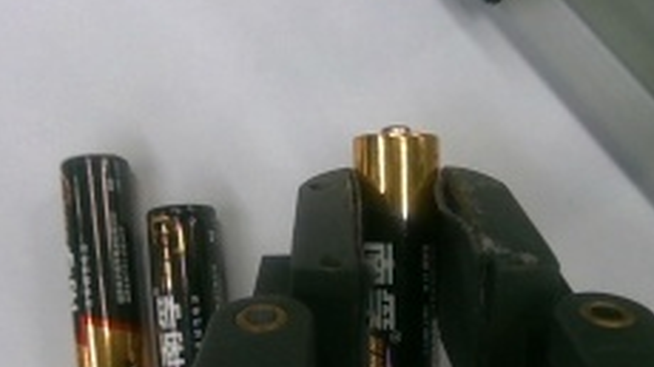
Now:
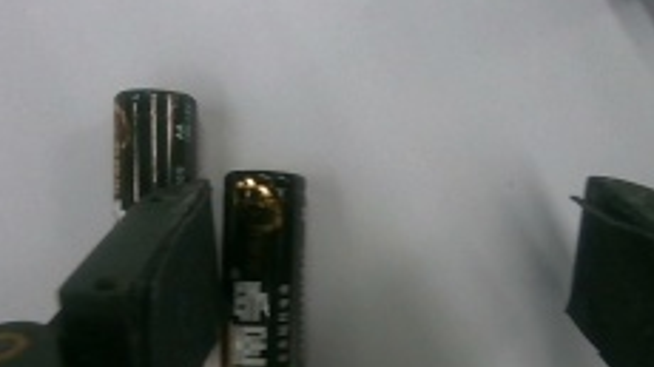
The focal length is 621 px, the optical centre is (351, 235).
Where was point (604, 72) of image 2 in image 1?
[462, 80]
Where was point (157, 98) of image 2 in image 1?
[92, 162]
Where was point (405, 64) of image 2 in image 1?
[293, 101]
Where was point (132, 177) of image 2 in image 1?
[71, 225]
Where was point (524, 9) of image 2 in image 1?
[386, 40]
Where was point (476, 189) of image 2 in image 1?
hidden
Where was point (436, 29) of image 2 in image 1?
[315, 69]
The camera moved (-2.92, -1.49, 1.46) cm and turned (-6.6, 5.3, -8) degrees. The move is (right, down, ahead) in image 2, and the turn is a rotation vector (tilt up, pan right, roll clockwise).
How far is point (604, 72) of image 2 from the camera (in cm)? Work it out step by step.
In image 1: (462, 80)
Lens distortion: small
Corrected for the turn = (462, 80) rotated by (6.6, -5.3, 8) degrees = (432, 18)
Parallax in x = 432 - 604 = -172 px
Pixels from centre = 432 - 351 = 81 px
Depth = (focal length * move right - pixels from centre * move ahead) / parallax = (621 * (-2.92) - 81 * 1.46) / (-172) = (-1813.32 - 118.26) / (-172) = -1931.58 / (-172) = 11.2 cm
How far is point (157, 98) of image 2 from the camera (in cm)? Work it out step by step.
In image 1: (92, 162)
Lens distortion: small
Corrected for the turn = (92, 162) rotated by (6.6, -5.3, 8) degrees = (33, 41)
Parallax in x = 33 - 157 = -124 px
Pixels from centre = 33 - 351 = -318 px
Depth = (focal length * move right - pixels from centre * move ahead) / parallax = (621 * (-2.92) - (-318) * 1.46) / (-124) = (-1813.32 - (-464.28)) / (-124) = -1349.04 / (-124) = 10.9 cm
